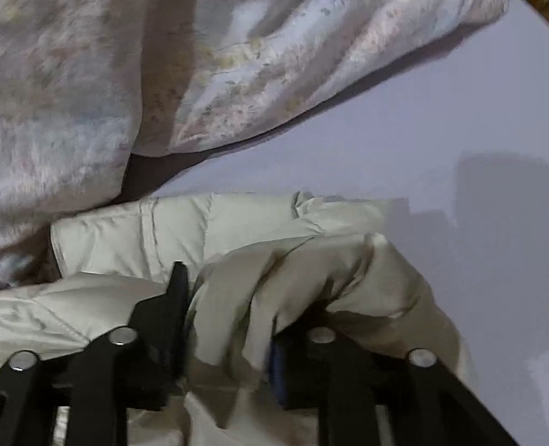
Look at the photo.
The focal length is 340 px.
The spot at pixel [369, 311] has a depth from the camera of 10 cm.
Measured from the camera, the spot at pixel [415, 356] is 7 cm away.
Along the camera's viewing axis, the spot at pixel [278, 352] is 8 cm out.
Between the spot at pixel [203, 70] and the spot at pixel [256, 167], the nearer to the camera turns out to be the spot at pixel [203, 70].
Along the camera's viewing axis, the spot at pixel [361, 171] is 23 cm out.
